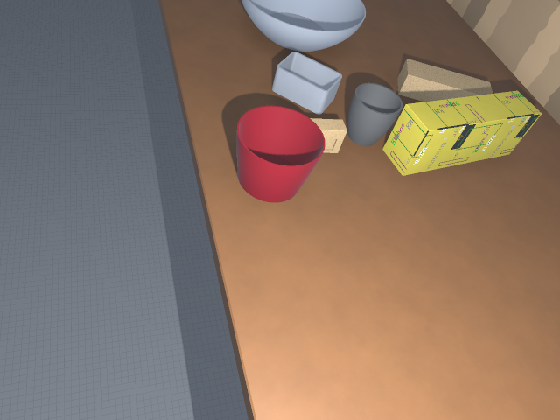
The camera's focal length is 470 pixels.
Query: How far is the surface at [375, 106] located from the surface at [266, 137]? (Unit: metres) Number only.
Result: 0.22
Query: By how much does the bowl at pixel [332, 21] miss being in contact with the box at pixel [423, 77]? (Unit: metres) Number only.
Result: 0.11
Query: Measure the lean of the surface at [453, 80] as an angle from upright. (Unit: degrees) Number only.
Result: 90
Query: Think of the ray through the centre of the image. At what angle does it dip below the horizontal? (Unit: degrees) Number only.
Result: 48
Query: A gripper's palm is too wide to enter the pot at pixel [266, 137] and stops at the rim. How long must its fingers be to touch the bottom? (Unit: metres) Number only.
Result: 0.08
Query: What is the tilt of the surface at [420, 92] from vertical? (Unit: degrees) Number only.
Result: 0
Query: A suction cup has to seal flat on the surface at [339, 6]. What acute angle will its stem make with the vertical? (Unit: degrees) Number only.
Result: 55
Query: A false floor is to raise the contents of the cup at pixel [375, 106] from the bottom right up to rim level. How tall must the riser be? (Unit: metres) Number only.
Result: 0.07
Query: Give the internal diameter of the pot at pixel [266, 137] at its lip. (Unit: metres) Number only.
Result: 0.12
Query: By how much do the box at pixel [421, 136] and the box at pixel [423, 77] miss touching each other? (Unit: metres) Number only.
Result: 0.04
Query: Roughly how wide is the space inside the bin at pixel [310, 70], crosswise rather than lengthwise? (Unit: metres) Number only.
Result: 0.06
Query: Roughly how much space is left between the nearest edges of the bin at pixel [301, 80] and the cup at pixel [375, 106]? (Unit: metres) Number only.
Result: 0.04
